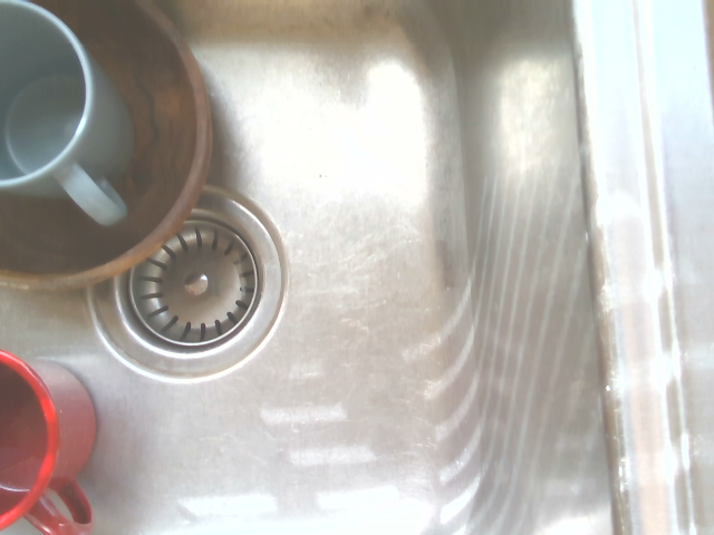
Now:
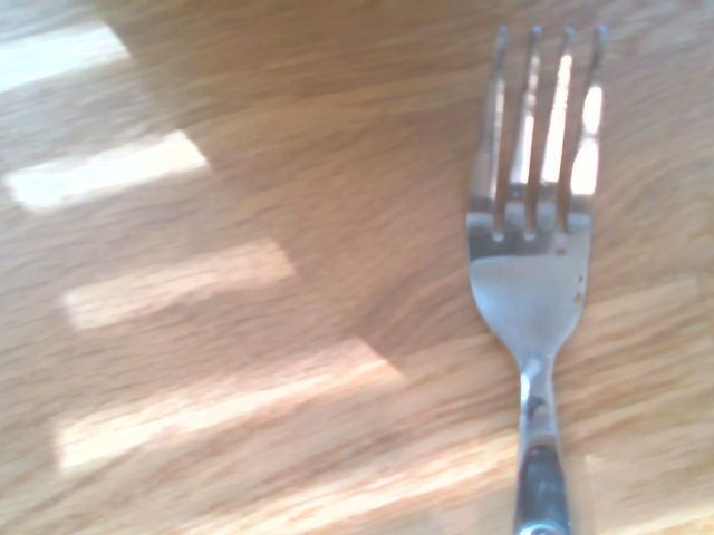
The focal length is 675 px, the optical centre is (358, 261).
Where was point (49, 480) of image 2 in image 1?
out of view
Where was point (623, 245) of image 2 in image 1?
out of view
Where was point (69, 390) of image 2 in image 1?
out of view
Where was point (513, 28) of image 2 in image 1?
out of view
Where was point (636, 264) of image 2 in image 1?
out of view
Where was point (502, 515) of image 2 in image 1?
out of view
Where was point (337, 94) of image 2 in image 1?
out of view
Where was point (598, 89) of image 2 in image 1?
out of view
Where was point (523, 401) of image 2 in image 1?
out of view
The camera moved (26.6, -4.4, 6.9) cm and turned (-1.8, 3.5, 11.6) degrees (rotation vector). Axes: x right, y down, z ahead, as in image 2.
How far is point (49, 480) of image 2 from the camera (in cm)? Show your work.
Match in image 1: out of view, so can't triangulate
Depth by eye ≈ 13.9 cm
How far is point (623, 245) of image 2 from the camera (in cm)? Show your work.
Match in image 1: out of view, so can't triangulate
Depth by eye ≈ 14.4 cm
